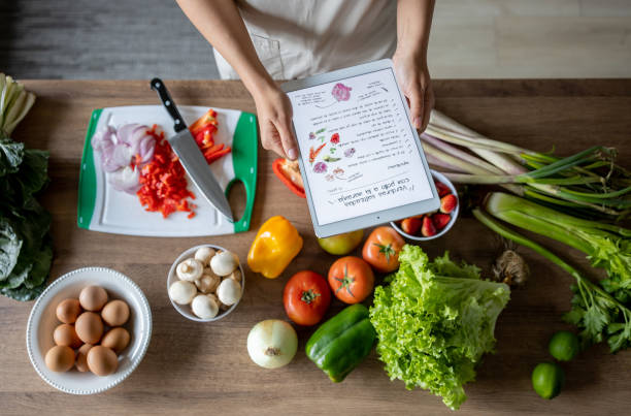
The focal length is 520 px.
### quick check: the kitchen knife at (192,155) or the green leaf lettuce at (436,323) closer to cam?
the green leaf lettuce

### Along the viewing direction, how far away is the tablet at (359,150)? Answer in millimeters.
826 mm

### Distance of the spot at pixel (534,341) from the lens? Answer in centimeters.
93.1 cm

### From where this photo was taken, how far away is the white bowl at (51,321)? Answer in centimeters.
90.2 cm

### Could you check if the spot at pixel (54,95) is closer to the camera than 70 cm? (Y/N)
N

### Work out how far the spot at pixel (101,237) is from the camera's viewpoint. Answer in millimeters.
981 mm

